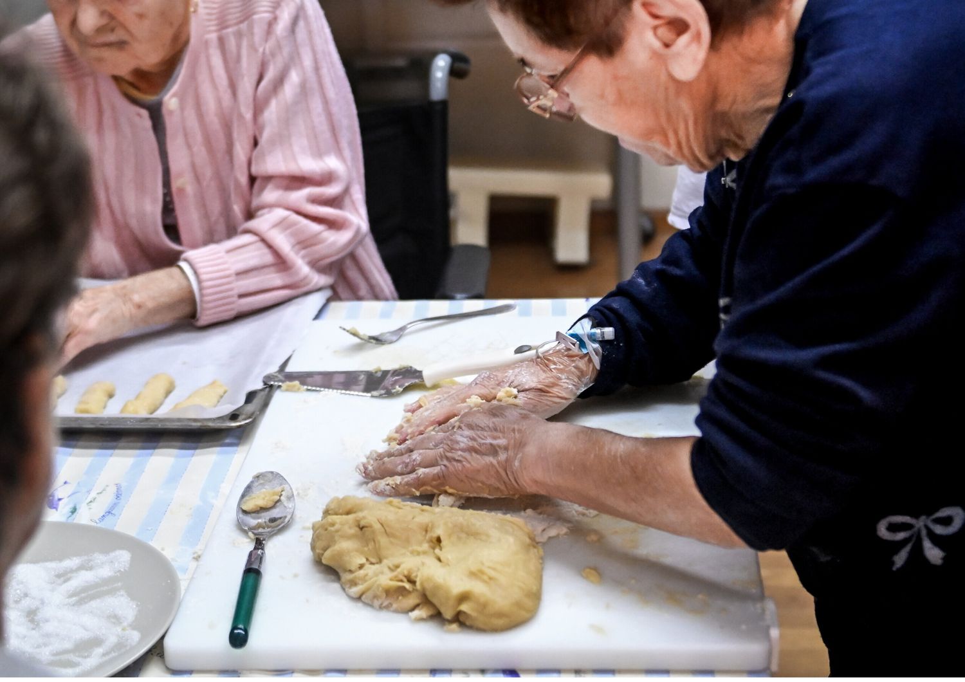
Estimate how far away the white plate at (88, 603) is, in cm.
102.1
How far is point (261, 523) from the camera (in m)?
1.09
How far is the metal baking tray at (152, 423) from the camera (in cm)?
133.0
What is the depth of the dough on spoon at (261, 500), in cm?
111.7
